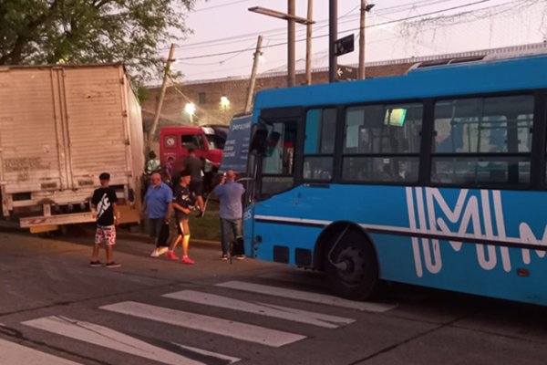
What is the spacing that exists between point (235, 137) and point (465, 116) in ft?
38.0

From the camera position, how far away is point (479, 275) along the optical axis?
7.00 meters

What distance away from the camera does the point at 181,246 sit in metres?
14.3

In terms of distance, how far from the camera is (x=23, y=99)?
1360cm

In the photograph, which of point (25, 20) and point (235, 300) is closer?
point (235, 300)

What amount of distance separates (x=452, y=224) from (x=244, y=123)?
1169 cm

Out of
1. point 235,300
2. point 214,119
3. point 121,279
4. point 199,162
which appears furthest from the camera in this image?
point 214,119

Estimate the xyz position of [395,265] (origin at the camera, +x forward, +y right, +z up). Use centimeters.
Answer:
(779, 148, -100)

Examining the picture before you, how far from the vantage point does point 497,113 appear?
695 centimetres

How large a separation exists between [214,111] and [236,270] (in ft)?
126

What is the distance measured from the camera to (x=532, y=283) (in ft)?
21.5

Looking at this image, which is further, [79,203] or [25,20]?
[25,20]

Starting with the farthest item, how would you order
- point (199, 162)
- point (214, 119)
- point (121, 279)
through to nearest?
1. point (214, 119)
2. point (199, 162)
3. point (121, 279)

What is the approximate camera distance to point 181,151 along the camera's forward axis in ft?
80.4

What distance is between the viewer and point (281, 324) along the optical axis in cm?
727

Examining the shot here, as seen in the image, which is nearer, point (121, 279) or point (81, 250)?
point (121, 279)

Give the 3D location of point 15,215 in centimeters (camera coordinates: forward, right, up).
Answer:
(1414, -569, -74)

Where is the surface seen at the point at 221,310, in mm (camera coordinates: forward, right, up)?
(7961, -641, -1594)

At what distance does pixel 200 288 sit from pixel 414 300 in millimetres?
3096

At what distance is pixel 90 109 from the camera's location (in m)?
14.1

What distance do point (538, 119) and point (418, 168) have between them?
1.48 meters

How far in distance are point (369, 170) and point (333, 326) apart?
2.06m

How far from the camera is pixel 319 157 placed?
28.6 feet
